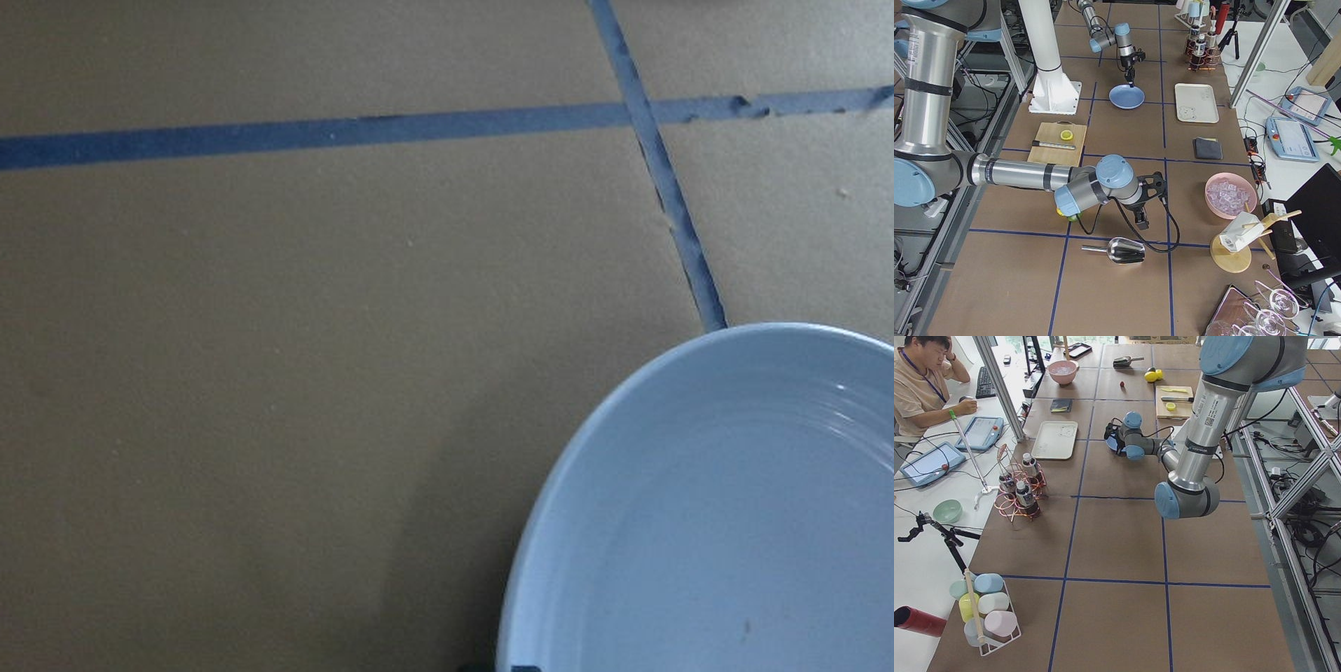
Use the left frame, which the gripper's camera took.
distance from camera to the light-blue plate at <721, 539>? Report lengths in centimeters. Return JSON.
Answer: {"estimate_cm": 20.9}
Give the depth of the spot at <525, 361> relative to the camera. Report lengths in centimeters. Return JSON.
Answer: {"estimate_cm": 21.2}
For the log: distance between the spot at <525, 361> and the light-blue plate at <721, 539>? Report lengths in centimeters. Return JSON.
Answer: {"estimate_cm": 8.0}
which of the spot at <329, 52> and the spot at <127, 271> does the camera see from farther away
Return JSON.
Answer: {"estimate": "spot at <329, 52>"}
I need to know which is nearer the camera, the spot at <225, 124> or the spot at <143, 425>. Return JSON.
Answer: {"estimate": "spot at <143, 425>"}
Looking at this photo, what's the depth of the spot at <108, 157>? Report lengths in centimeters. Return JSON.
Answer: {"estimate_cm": 19.7}
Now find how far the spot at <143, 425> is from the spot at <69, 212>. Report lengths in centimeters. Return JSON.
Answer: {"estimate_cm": 6.4}
